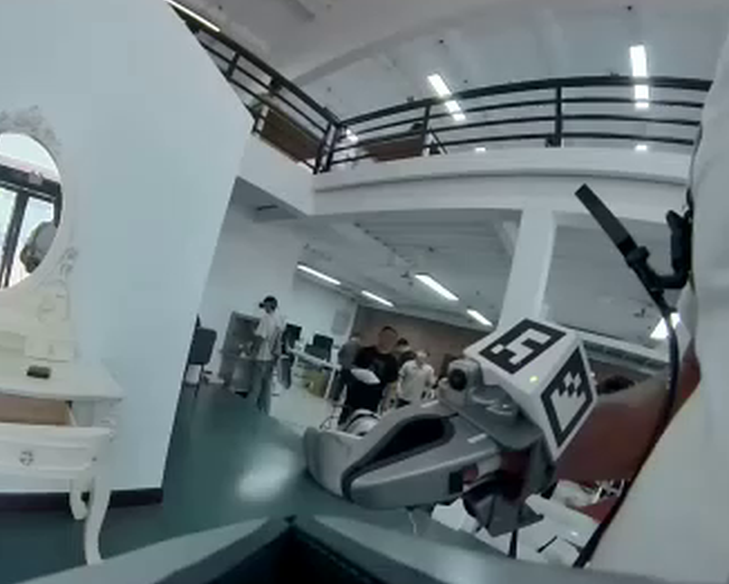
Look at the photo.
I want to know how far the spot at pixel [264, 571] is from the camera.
7.2 centimetres
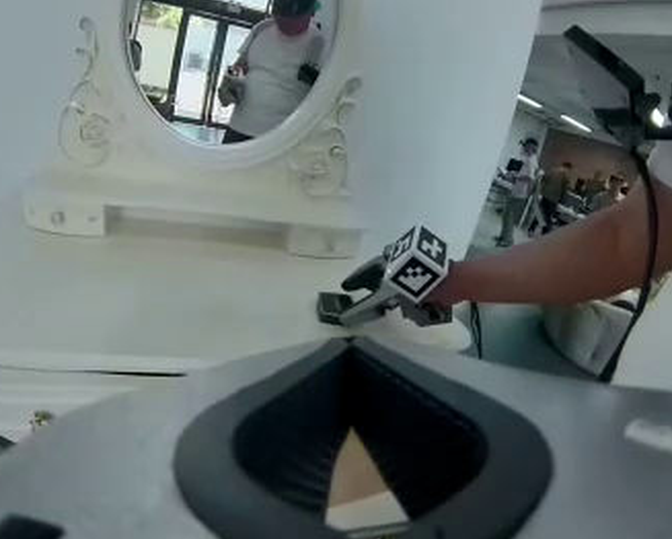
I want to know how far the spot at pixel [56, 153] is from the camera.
47.0 centimetres
